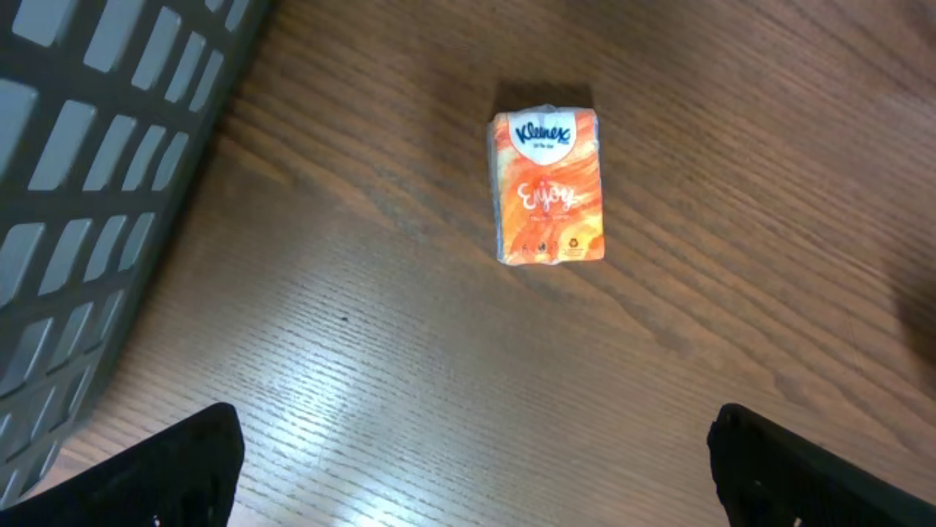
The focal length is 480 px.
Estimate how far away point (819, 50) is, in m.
0.265
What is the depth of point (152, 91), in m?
0.162
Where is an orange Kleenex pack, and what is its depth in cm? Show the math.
Position in the image: (544, 136)
Endpoints: (542, 107), (550, 262)
Apparent size = sqrt((550 - 542)^2 + (262 - 107)^2) = 155 px
Physical size ≈ 7.5 cm
Depth = focal length * physical size / apparent size = 480 * 7.5 / 155 = 23.2 cm
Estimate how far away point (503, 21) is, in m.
0.249
